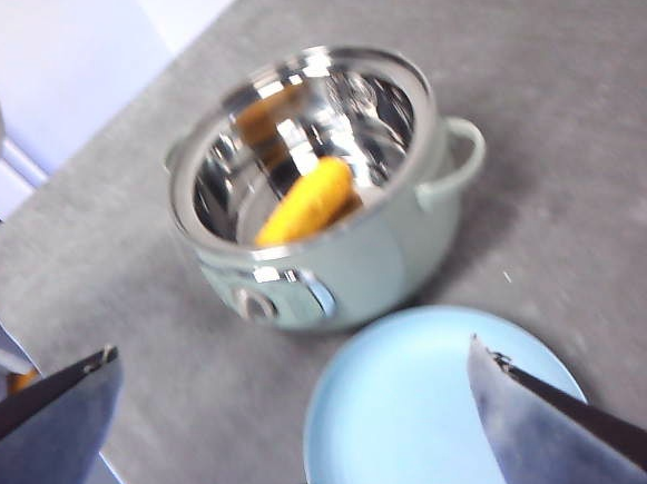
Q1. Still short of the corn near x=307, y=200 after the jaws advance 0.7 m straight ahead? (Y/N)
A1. N

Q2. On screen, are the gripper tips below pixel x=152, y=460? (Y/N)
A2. N

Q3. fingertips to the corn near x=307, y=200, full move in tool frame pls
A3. right: 0.008 m, down: 0.037 m, forward: 0.322 m

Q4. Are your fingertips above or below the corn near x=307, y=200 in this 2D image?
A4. below

